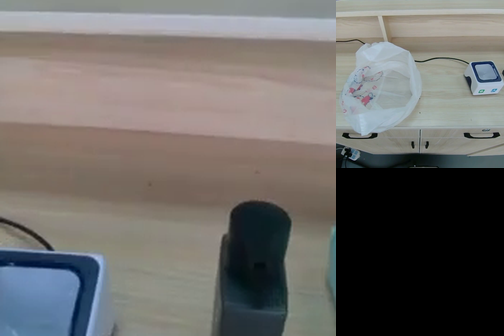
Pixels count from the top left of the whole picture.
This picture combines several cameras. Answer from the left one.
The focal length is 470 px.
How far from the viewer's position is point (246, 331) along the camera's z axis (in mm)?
247

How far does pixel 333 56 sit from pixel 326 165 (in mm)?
122

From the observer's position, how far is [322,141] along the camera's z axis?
560mm

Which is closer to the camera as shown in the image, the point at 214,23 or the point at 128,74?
the point at 214,23

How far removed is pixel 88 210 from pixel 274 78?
0.25 metres

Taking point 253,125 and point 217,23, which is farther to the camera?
point 253,125

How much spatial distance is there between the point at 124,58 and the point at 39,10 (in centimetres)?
15.7

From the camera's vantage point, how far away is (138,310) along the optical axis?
359mm

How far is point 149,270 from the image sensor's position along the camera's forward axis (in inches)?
15.70

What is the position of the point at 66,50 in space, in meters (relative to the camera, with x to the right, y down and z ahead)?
(-0.118, -0.135, 0.542)

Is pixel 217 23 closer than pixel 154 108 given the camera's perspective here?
Yes

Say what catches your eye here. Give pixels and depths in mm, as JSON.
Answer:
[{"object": "barcode scanner", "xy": [26, 329], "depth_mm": 269}]

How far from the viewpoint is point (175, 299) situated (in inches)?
14.65

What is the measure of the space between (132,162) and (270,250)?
31.6 cm

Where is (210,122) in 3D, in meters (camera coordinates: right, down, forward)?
(0.049, -0.053, 0.562)

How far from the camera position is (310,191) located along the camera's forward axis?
0.51 metres

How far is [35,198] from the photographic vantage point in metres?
0.48

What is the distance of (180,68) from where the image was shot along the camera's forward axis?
53.7 cm
